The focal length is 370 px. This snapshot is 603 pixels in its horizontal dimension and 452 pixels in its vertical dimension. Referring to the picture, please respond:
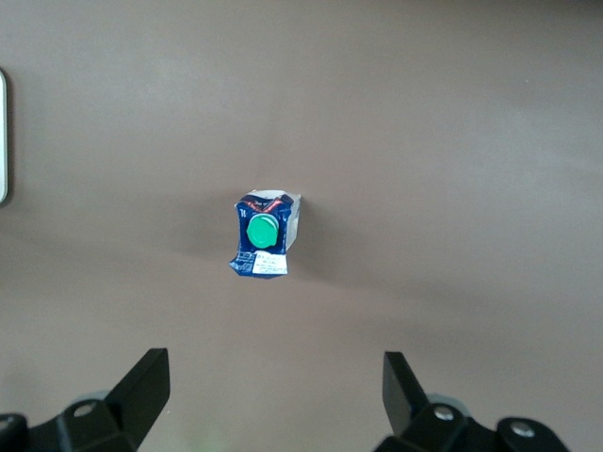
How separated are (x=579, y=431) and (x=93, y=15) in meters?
1.021

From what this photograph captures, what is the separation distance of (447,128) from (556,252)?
0.263 m

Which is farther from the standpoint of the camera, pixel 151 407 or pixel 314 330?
pixel 314 330

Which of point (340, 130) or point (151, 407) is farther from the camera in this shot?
point (340, 130)

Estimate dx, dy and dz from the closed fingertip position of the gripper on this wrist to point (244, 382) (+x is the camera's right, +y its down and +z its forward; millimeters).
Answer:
(-90, 205, 456)

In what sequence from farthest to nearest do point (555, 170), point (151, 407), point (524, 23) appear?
point (555, 170)
point (524, 23)
point (151, 407)

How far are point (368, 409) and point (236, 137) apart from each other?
0.501m

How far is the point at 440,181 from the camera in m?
0.552

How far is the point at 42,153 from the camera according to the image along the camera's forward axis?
56.1 centimetres

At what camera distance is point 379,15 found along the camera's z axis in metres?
0.515

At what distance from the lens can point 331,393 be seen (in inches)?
24.35

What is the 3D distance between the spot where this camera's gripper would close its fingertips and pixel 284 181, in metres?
0.416

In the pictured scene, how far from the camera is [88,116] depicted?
550 mm

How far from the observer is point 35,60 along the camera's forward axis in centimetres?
53.8

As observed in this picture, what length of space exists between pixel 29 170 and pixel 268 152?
0.377 metres

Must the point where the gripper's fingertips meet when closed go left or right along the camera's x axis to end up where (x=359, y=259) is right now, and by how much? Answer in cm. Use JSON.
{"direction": "right", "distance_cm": 9.8}

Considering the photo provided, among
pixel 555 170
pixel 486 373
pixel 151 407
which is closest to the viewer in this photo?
pixel 151 407

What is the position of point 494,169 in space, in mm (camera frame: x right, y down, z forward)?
(287, -88, 547)

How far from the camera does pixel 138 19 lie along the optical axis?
524mm

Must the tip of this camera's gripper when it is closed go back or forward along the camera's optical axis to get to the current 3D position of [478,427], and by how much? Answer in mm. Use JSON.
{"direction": "back", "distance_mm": 58}

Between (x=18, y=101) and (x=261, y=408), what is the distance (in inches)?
24.61

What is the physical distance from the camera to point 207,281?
0.590 m

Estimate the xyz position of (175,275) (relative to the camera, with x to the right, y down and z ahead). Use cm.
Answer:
(-20.8, 7.8, 58.9)

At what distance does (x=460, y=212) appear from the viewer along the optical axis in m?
0.560

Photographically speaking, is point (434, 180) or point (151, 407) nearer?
point (151, 407)

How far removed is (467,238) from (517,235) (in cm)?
7.7

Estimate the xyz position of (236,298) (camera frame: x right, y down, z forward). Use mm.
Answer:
(-110, 115, 593)
